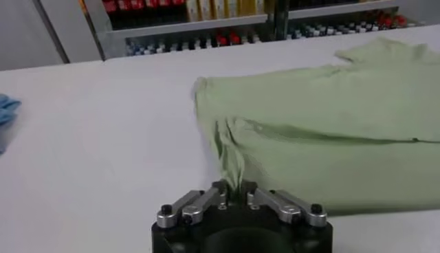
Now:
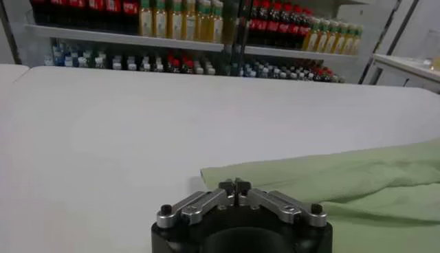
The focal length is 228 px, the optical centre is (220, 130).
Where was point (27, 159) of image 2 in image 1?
[98, 114]
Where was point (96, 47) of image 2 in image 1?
[157, 39]
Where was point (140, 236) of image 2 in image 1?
[152, 150]
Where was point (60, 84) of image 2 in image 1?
[119, 70]
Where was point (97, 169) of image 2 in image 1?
[134, 117]
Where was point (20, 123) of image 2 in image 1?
[96, 96]
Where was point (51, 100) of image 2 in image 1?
[113, 80]
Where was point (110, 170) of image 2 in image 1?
[142, 117]
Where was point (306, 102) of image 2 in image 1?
[322, 56]
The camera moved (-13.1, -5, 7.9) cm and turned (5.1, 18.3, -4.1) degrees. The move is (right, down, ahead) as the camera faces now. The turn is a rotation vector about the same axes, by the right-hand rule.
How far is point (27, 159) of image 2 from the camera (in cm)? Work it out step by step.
Match in image 1: (98, 114)
Lens distortion: small
With the camera's turn undone = (98, 114) rotated by (-5.1, -18.3, 4.1) degrees = (-17, 119)
Parallax in x = -17 - 27 = -44 px
Pixels from centre = -17 - 220 = -237 px
Depth = (focal length · move right - pixels from centre · move ahead) / parallax = (228 · (-13.1) - (-237) · 7.9) / (-44) = (-2986.8 - (-1872.3)) / (-44) = -1114.5 / (-44) = 25.3 cm
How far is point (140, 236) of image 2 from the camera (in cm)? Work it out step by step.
Match in image 1: (152, 150)
Lens distortion: small
With the camera's turn undone = (152, 150) rotated by (-5.1, -18.3, 4.1) degrees = (57, 167)
Parallax in x = 57 - 140 = -83 px
Pixels from centre = 57 - 220 = -163 px
Depth = (focal length · move right - pixels from centre · move ahead) / parallax = (228 · (-13.1) - (-163) · 7.9) / (-83) = (-2986.8 - (-1287.7)) / (-83) = -1699.1 / (-83) = 20.5 cm
